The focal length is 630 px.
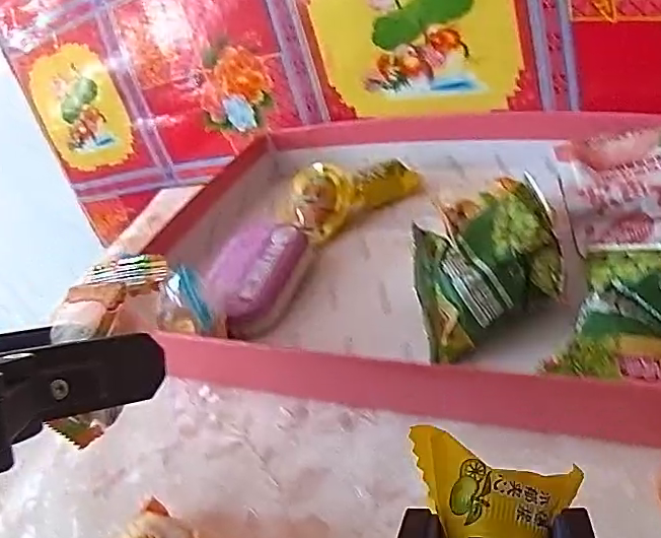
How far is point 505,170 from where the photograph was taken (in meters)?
0.32

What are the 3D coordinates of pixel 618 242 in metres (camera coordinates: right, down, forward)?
(0.111, -0.013, 0.225)

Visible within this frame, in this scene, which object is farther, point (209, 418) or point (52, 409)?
point (209, 418)

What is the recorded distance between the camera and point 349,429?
0.22 m

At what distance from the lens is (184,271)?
0.813 feet

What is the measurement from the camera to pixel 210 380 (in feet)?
0.85

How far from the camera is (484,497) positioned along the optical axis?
11.0 cm

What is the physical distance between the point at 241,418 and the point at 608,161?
0.18 meters

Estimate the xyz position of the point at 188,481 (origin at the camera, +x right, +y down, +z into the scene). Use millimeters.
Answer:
(-57, 77, 224)

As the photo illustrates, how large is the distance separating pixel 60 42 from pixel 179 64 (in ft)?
0.41

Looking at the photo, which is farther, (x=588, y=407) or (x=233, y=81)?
(x=233, y=81)

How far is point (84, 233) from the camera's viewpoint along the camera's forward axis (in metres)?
0.59

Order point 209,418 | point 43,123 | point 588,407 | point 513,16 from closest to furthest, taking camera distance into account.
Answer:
1. point 588,407
2. point 209,418
3. point 513,16
4. point 43,123

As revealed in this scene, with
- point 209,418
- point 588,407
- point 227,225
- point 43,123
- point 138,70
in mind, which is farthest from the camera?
point 43,123

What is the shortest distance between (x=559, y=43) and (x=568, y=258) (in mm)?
110

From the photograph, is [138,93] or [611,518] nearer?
[611,518]

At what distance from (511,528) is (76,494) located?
20.4 centimetres

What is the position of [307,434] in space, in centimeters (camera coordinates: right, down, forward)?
(-0.9, 5.9, 22.1)

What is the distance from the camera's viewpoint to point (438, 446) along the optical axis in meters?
0.12

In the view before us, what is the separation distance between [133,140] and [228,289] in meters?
0.24

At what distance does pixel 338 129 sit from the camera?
36.3cm

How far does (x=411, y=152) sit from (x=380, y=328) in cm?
13.3

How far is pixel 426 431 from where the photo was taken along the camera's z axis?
12.1cm
